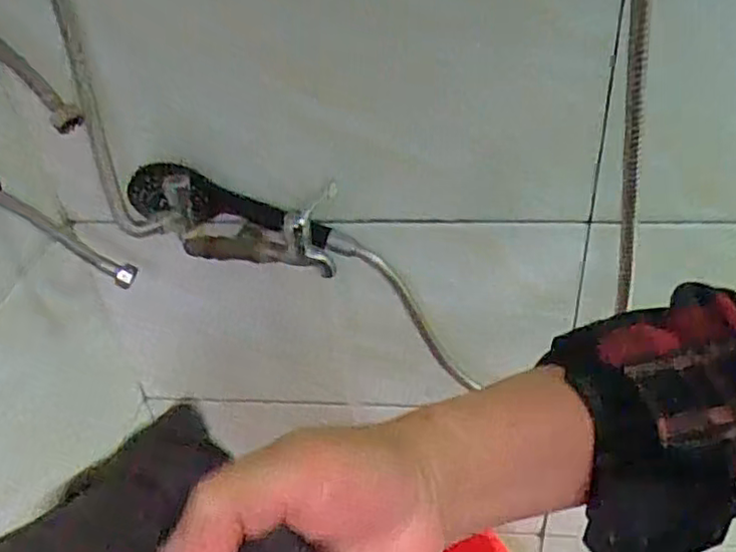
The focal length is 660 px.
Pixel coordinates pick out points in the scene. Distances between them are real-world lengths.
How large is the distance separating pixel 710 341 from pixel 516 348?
0.530 m

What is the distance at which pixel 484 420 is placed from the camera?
27.8 centimetres

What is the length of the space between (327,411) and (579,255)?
42.1 centimetres

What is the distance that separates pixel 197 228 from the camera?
0.694 meters

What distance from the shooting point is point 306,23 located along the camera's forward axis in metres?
0.584

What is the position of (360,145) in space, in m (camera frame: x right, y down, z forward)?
(-0.007, -0.141, 0.707)

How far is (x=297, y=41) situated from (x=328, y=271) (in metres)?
0.230

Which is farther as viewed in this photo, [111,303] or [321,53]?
[111,303]

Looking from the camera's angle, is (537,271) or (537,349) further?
(537,349)

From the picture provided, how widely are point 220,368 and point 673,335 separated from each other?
68.6cm

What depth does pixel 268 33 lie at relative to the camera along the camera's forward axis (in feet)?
2.038

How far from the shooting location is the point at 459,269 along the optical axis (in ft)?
2.479

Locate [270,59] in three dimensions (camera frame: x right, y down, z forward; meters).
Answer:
(-0.095, -0.211, 0.645)

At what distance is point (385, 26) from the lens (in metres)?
0.570

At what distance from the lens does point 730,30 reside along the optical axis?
525 millimetres

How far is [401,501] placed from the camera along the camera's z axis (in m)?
0.240

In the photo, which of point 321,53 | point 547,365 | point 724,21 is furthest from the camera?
point 321,53

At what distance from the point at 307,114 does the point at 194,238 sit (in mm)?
175

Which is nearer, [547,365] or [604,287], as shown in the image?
[547,365]

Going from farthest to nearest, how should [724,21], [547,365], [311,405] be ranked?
[311,405] → [724,21] → [547,365]

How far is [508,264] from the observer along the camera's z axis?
0.748 metres

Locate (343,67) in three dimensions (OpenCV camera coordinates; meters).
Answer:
(-0.023, -0.200, 0.633)

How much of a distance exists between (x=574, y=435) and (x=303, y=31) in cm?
45.2
